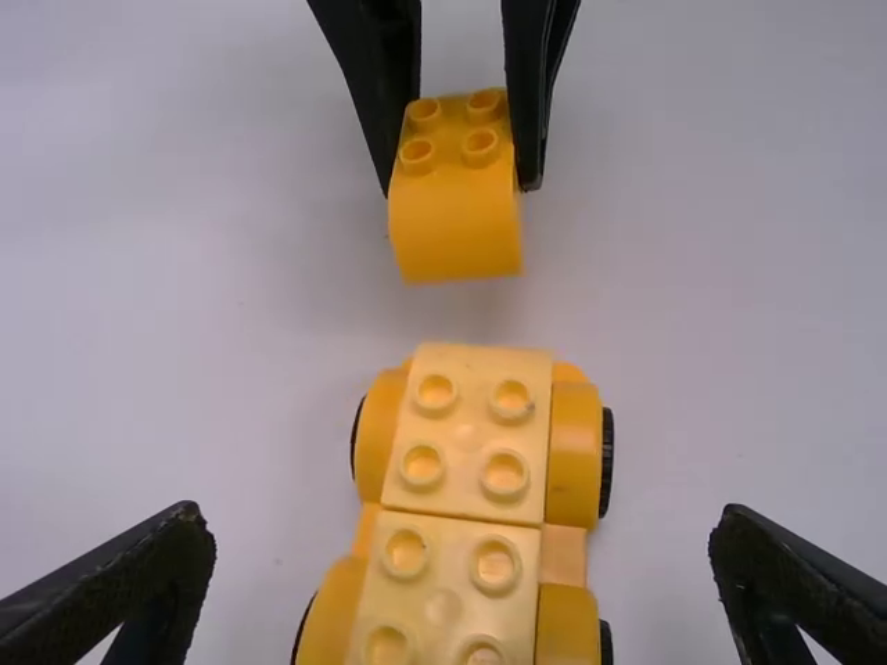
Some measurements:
Input: Estimate how much forward motion is left before the fingertips draw even with the car at <470, 498>. Reply in plain English.
Output: Looks like 1.0 cm.
